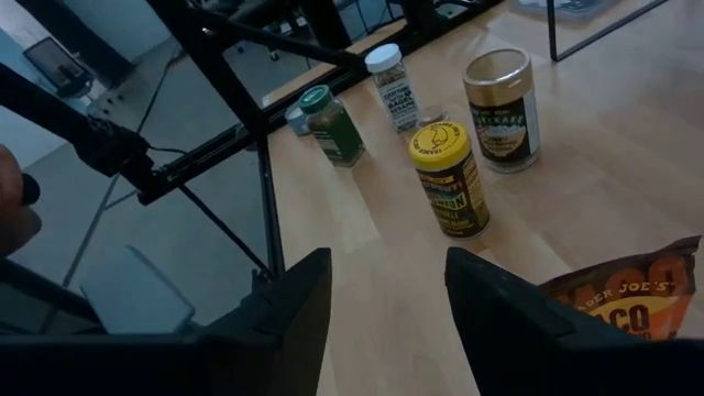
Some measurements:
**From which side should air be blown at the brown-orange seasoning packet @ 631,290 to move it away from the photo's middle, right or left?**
left

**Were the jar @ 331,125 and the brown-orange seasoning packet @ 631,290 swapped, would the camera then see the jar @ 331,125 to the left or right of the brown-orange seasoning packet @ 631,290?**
right

